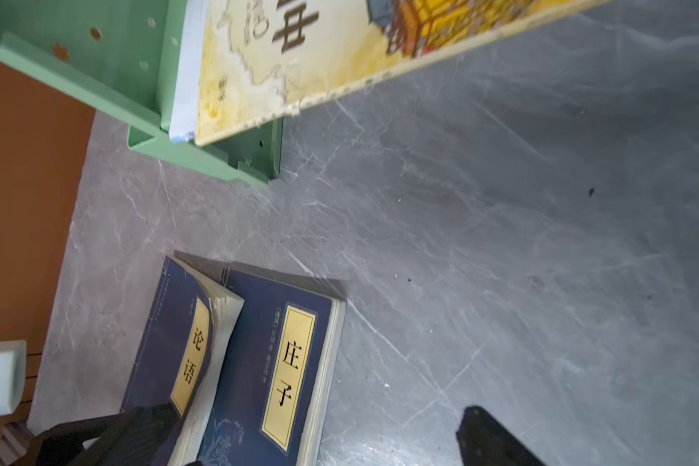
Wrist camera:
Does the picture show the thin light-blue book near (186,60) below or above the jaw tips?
In the picture, the thin light-blue book near (186,60) is above the jaw tips.

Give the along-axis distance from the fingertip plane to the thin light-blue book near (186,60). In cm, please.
15 cm from the fingertips.

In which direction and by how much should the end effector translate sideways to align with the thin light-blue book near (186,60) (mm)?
71 mm to the left, roughly.

